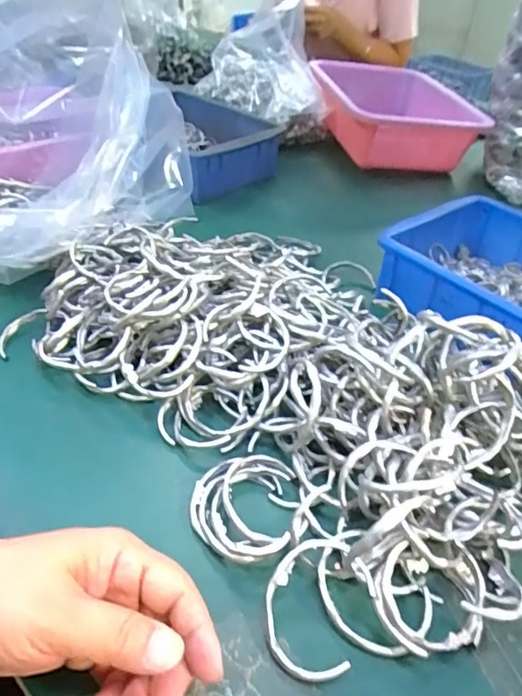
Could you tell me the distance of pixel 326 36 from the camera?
53.55 inches

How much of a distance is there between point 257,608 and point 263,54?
2.749ft

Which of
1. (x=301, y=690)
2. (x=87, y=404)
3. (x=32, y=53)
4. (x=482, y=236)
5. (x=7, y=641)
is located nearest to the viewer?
(x=7, y=641)

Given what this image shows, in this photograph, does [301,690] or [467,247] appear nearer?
[301,690]

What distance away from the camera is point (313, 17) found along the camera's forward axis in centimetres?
121.6

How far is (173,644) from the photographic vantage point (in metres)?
0.22

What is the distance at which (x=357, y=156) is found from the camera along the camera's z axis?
769 mm

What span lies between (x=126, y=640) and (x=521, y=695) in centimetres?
20.6

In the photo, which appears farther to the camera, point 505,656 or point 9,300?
point 9,300

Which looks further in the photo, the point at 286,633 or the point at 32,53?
the point at 32,53

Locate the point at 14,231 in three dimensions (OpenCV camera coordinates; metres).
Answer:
(-0.212, -0.100, 0.441)

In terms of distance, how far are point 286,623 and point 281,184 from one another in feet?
2.03

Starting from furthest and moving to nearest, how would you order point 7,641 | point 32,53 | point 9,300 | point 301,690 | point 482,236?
point 32,53
point 482,236
point 9,300
point 301,690
point 7,641

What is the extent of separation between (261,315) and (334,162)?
511 mm

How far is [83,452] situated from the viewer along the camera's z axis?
0.40 m

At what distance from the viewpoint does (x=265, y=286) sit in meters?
0.43

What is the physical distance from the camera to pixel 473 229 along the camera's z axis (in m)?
0.59

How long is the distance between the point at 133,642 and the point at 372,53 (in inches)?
57.64

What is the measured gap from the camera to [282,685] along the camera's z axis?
10.36 inches

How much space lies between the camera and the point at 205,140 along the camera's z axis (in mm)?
807

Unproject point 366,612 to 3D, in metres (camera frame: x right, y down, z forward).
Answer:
(0.060, 0.150, 0.290)

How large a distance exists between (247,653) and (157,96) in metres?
0.48

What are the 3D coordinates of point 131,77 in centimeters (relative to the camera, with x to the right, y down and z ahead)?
(-11.7, -24.4, 46.3)
